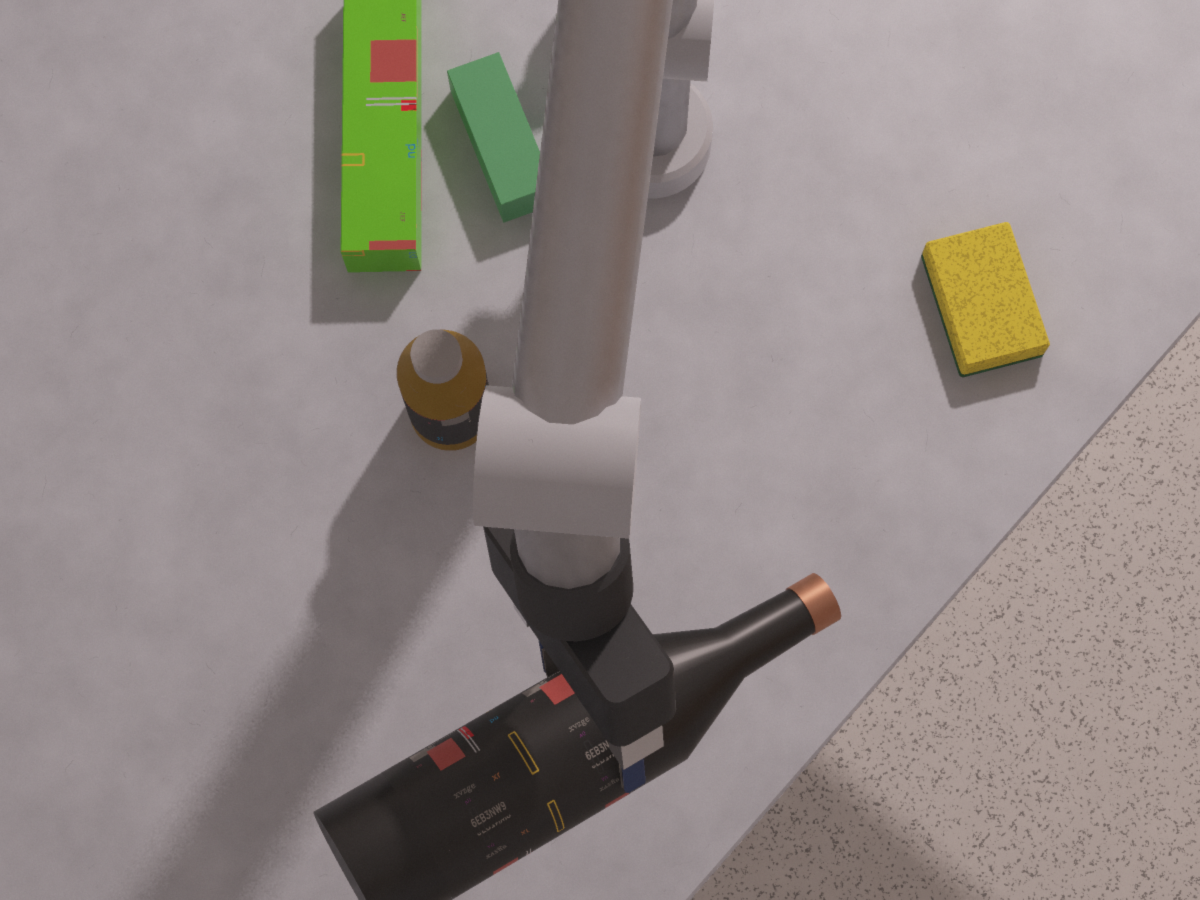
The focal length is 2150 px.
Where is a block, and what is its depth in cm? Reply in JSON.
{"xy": [497, 133], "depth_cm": 141.6}
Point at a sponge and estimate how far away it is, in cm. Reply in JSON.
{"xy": [984, 299], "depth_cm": 139.3}
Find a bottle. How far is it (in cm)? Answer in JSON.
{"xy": [541, 763], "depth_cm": 111.0}
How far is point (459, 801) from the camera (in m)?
1.100
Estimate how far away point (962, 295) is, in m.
1.394
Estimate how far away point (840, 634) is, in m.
1.362
